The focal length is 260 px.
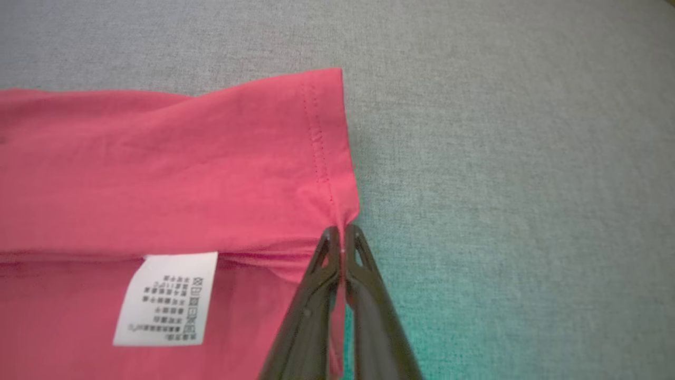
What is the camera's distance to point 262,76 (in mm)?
166

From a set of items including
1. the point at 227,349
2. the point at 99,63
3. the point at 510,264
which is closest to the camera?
the point at 227,349

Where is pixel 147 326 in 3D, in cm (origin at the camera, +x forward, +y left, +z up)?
(8.0, 5.9, -4.3)

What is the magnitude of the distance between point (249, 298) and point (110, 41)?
0.214m

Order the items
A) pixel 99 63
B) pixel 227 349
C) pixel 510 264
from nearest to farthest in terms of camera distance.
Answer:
pixel 227 349
pixel 510 264
pixel 99 63

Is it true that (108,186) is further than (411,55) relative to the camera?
No

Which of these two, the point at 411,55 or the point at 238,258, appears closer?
the point at 238,258

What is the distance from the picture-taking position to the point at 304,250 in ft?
0.353

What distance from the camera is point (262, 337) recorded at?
10.1 cm

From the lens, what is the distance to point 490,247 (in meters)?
0.128

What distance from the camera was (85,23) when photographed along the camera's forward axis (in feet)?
0.633

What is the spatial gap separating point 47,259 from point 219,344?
0.081 metres

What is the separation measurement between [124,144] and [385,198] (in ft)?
0.414

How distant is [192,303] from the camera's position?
0.084 m

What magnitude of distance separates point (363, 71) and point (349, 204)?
0.099 meters

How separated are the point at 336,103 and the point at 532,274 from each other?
4.84 inches

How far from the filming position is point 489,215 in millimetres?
134

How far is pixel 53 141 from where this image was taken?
11.7 centimetres

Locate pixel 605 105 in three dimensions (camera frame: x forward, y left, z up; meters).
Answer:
(0.163, -0.174, 0.055)

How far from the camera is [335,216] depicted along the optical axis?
4.45 inches

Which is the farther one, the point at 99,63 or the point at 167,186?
the point at 99,63

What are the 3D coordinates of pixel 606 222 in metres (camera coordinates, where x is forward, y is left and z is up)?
(0.134, -0.143, -0.017)

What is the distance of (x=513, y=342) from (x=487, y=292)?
0.023m
